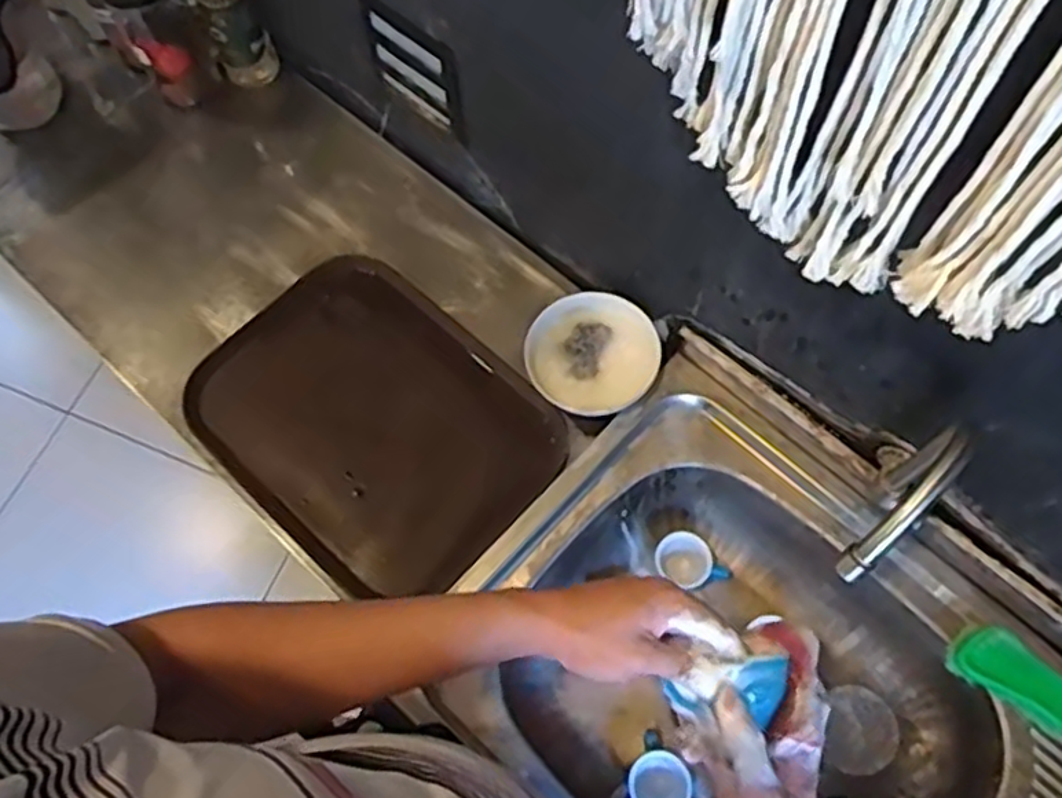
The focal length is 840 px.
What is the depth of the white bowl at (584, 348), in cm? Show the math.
Edges: (523, 354), (661, 354)
Real size: about 15.8 cm
Size in the image = 661 - 523 = 138 px
Distance from the camera = focal length * real size / size in the image = 840 * 15.8 / 138 = 96.2 cm
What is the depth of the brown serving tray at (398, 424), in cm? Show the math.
Edges: (263, 309), (494, 542)
Real size: about 37.4 cm
Size in the image = sqrt((494 - 263)^2 + (542 - 309)^2) = 328 px
Distance from the camera = focal length * real size / size in the image = 840 * 37.4 / 328 = 95.8 cm
